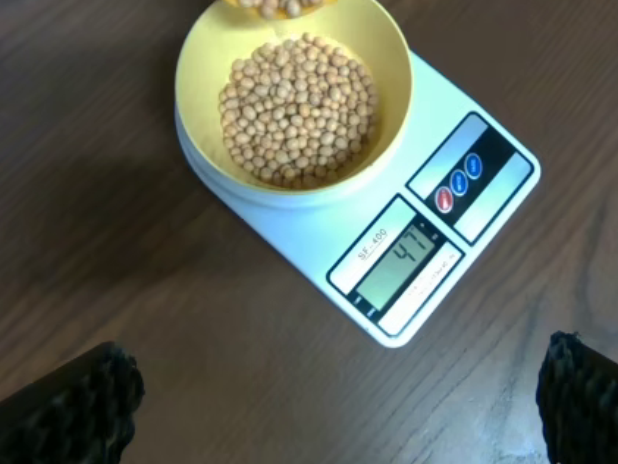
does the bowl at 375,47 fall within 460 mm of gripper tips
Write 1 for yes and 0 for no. 1
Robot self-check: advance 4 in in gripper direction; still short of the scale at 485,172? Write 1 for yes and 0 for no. 1
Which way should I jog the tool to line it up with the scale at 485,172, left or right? right
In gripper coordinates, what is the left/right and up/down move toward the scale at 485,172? 90 mm right, 43 mm down
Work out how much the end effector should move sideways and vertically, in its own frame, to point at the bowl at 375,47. 18 mm right, 32 mm up
